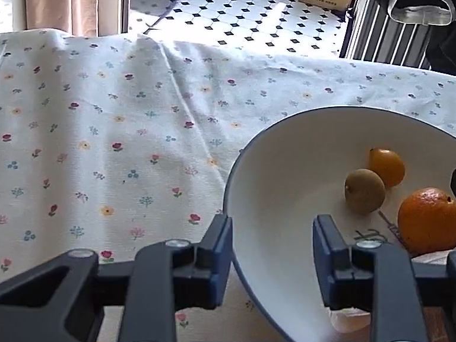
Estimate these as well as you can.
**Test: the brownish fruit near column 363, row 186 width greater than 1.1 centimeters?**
yep

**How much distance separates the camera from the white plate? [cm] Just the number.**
26.8

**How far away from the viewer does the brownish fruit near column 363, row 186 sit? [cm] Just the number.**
26.6

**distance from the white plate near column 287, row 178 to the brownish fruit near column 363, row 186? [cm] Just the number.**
4.7

